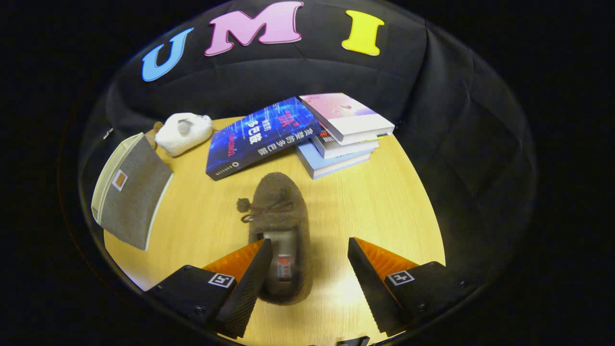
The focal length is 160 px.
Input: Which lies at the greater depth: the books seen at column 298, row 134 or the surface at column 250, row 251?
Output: books seen at column 298, row 134
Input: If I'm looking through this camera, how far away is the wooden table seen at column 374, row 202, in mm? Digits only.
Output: 296
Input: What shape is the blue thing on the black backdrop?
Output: It is shaped like the letter U.
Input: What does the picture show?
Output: A gripper reaches toward a brown shoe on a light wooden table, with several books, a white object and a grey item around it, and colorful letters on a black backdrop.
